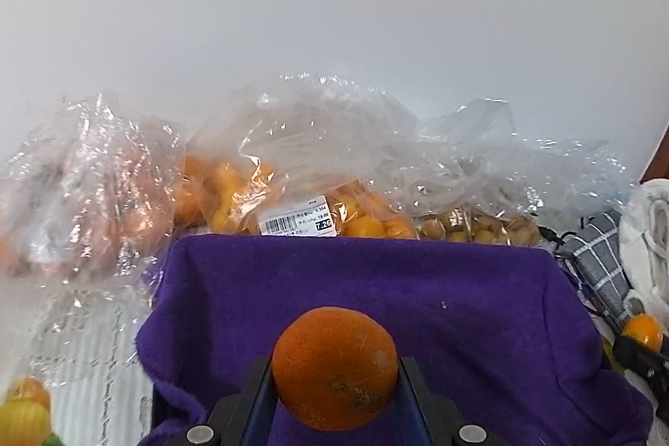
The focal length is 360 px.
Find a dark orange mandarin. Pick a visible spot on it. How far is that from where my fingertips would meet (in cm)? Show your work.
Where the fingertips would meet: pixel (334, 368), depth ≈ 13.1 cm
Dark orange mandarin: pixel (335, 361), depth ≈ 10.1 cm
Ahead = object depth − fingertip depth = 10.1 − 13.1 = -3.0 cm
Right of the fingertips ≈ 0.0 cm
Down from the fingertips ≈ -1.0 cm
Total distance = √(ahead² + right² + down²) = √((-3.0)² + 0.0² + (-1.0)²) = 3.2 cm
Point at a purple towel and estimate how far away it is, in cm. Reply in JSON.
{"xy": [496, 327], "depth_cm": 27.0}
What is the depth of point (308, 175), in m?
0.275
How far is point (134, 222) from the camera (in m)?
0.226
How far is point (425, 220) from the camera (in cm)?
32.1
